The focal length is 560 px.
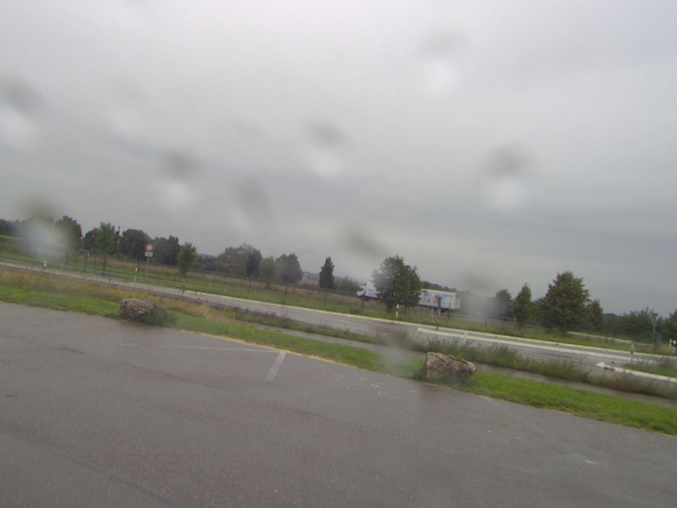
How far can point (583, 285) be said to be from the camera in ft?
168

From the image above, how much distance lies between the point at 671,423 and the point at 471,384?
2852mm

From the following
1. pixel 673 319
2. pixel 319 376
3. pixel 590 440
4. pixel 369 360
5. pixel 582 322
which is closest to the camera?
pixel 590 440

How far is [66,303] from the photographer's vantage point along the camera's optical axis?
13117 mm

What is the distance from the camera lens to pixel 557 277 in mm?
52794

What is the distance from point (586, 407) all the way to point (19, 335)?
360 inches

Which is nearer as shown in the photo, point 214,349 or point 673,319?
point 214,349

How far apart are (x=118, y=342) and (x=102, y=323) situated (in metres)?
2.18

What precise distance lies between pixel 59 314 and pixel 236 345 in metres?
4.17

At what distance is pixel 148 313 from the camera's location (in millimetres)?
11874

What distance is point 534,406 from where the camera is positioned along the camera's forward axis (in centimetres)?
898

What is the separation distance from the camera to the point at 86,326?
1039 cm

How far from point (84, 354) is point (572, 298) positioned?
49.7 meters

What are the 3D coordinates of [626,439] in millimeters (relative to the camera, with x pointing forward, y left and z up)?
(7419, -3552, -2240)

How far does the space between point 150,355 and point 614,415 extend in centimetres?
713

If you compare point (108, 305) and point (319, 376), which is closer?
point (319, 376)

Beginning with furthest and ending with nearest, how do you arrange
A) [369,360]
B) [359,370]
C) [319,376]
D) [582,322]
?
1. [582,322]
2. [369,360]
3. [359,370]
4. [319,376]

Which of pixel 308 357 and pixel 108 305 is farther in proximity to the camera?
pixel 108 305

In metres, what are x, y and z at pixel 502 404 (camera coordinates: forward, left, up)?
(8.56, -2.39, -2.15)

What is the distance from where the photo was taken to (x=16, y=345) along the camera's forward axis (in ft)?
25.2

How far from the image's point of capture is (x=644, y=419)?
8912 mm

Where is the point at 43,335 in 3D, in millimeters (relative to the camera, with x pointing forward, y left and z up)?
(8758, 4877, -1293)

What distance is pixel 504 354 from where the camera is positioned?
23.1 metres
